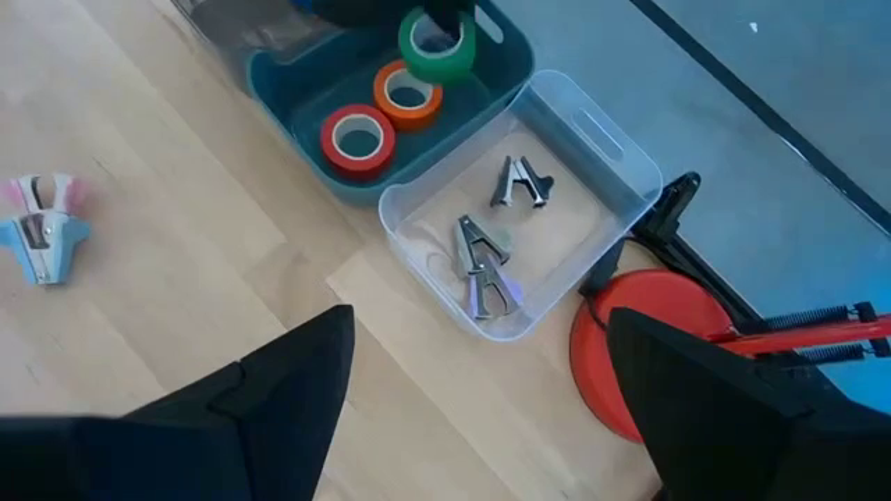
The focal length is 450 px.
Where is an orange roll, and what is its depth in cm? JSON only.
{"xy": [409, 117], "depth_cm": 39.4}
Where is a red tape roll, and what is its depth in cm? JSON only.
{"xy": [357, 117], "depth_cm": 39.0}
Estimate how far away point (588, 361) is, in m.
0.367
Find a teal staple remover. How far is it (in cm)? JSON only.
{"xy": [42, 234], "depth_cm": 33.6}
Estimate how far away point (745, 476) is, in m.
0.066
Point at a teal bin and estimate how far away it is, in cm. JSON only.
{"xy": [304, 85], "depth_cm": 39.2}
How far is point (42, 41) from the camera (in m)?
0.392
